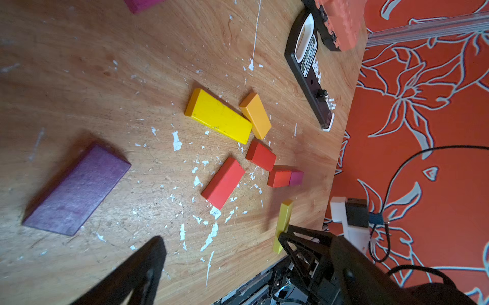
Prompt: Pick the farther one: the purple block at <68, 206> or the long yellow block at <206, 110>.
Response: It would be the long yellow block.

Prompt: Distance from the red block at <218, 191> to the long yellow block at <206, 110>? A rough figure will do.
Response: 0.09m

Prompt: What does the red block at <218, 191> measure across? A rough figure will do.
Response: That'd be about 0.03m.

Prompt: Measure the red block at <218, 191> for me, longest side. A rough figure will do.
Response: Around 0.06m long.

